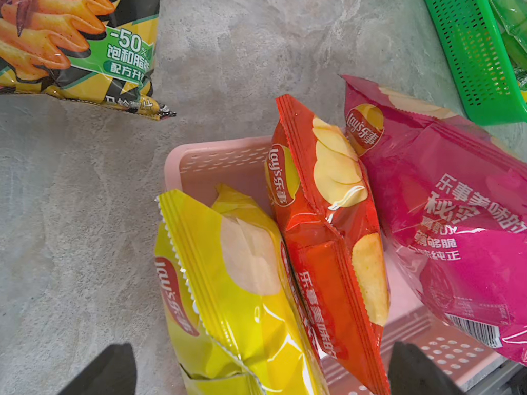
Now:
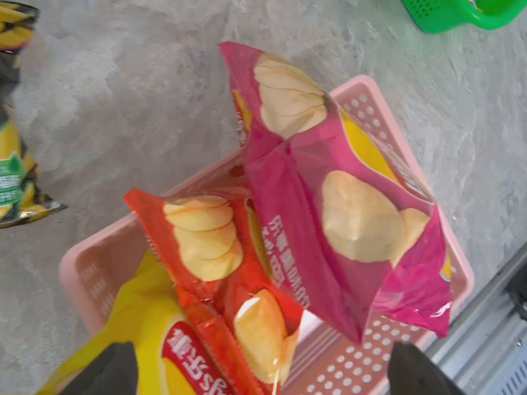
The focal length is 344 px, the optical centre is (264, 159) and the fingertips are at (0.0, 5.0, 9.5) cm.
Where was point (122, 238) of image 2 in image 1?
[213, 166]
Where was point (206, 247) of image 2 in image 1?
[341, 170]
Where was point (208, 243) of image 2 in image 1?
[343, 168]
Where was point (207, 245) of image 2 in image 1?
[342, 169]
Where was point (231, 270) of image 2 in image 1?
[356, 200]
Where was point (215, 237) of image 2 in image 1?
[351, 165]
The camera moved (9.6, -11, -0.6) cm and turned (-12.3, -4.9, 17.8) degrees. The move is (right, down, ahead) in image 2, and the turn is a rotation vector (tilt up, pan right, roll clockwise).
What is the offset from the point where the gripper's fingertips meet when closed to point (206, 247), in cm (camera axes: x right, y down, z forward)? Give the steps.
Same point in image 1: (341, 170)
Lens distortion: small
Corrected for the turn = (341, 170) rotated by (12.3, 4.9, -17.8) degrees = (362, 66)
Shift in y = 66 − 247 = -181 px
Pixels from centre = 66 − 159 = -93 px
Depth = (focal length × move down − pixels from centre × move ahead) / shift = (344 × (-11) − (-93) × (-0.6)) / (-181) = (-3784 − 55.8) / (-181) = -3839.8 / (-181) = 21.2 cm
Right of the camera ≈ -3.5 cm
Down from the camera ≈ 5.0 cm
From the fingertips = (right, down, depth) − fingertips = (-3.5, 5.0, 21.2) − (0.0, 5.0, 9.5) = (-3.5, 0.0, 11.7) cm
Would the fingertips close on that exact spot? no
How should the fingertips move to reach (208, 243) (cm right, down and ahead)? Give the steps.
Same point in image 1: (343, 168)
Lens distortion: small
Corrected for the turn = (343, 168) rotated by (12.3, 4.9, -17.8) degrees = (364, 63)
Shift in y = 63 − 243 = -180 px
Pixels from centre = 63 − 159 = -96 px
Depth = (focal length × move down − pixels from centre × move ahead) / shift = (344 × (-11) − (-96) × (-0.6)) / (-180) = (-3784 − 57.6) / (-180) = -3841.6 / (-180) = 21.3 cm
Right of the camera ≈ -3.5 cm
Down from the camera ≈ 4.9 cm
From the fingertips = (right, down, depth) − fingertips = (-3.5, 4.9, 21.3) − (0.0, 5.0, 9.5) = (-3.5, -0.1, 11.8) cm
Would the fingertips close on that exact spot? no
